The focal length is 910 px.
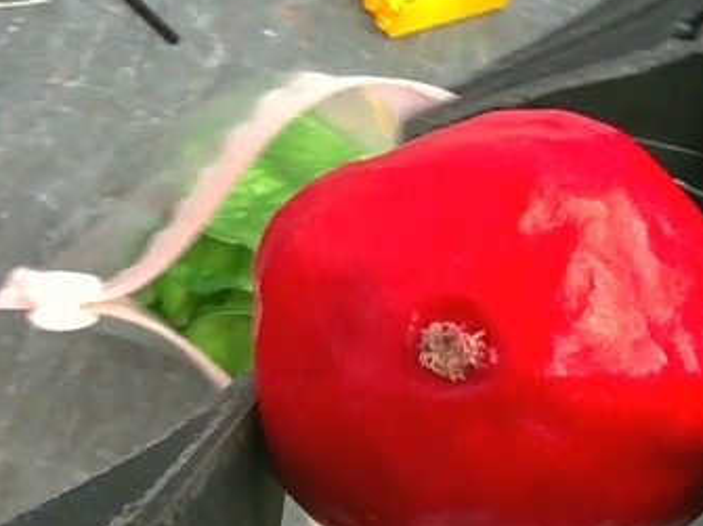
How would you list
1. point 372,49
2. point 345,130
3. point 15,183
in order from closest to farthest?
1. point 345,130
2. point 15,183
3. point 372,49

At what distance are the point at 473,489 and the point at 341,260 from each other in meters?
0.032

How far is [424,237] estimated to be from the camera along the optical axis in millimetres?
108

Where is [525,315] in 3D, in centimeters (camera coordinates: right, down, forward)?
(2.0, 0.6, 10.1)

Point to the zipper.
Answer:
[61, 298]

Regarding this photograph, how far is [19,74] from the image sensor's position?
1.706 feet

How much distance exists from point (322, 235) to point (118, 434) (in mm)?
358

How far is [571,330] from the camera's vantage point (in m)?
0.101

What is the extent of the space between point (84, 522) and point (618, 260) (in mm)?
63

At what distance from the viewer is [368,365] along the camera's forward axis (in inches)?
4.27

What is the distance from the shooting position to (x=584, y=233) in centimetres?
10.5

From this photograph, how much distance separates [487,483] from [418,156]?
1.66 inches

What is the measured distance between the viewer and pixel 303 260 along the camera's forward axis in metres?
0.118

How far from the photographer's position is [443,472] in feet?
0.351

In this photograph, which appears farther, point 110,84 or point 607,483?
point 110,84

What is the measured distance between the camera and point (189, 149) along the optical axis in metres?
0.523

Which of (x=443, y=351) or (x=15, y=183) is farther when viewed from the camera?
(x=15, y=183)

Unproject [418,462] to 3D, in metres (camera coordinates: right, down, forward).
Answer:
(0.008, 0.024, 0.108)
